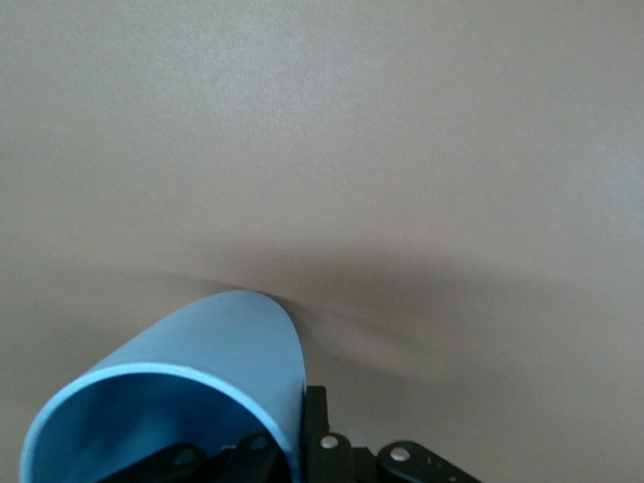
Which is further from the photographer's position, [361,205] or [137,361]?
[361,205]

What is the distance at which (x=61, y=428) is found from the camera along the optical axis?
0.409ft

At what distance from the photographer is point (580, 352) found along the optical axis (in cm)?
22.4

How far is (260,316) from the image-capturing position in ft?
0.589

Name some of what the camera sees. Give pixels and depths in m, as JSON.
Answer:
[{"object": "blue cup", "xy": [185, 394], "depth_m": 0.193}]

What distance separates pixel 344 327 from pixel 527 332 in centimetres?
9.8

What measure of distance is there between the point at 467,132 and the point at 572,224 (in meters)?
0.072

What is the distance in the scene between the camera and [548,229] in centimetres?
21.1

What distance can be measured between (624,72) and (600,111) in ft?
0.065

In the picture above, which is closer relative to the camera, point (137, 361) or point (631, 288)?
point (137, 361)

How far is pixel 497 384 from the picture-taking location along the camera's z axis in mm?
228

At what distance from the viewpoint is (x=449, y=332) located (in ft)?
0.728

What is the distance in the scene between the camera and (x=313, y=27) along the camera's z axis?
194mm

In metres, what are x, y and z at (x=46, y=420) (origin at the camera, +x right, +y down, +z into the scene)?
(-0.075, 0.049, 0.114)

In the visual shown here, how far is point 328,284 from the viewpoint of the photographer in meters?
0.217

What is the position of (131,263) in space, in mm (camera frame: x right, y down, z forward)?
(-97, 11, 216)

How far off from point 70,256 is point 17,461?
12.7 centimetres

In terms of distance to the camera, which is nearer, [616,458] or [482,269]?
[482,269]
